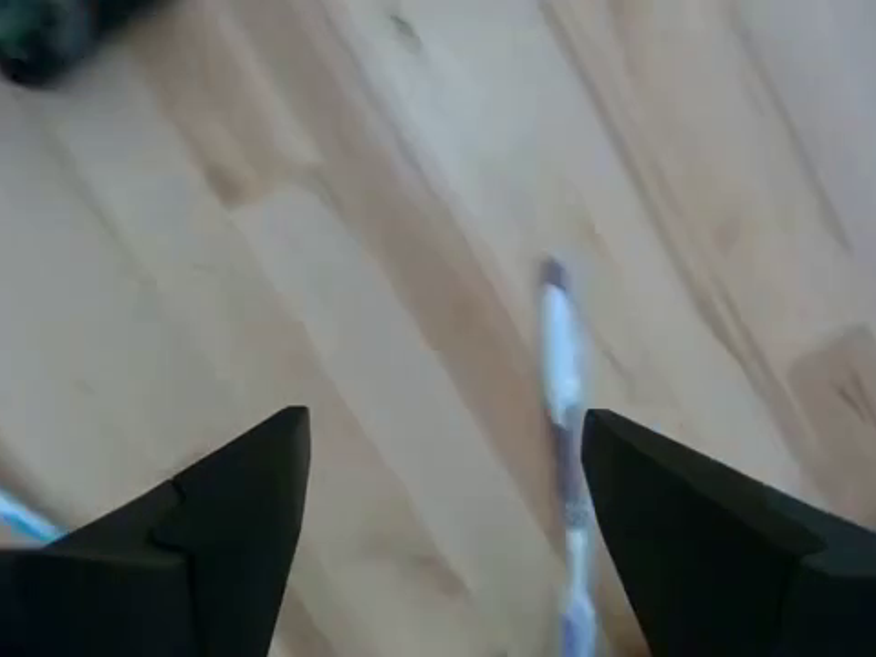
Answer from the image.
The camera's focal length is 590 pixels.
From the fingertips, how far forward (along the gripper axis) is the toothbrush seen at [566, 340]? 14.3 cm along the approach axis.
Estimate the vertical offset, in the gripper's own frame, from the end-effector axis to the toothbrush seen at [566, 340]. The gripper should go 3.8 cm down.
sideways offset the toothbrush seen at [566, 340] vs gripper About 6.5 cm right.
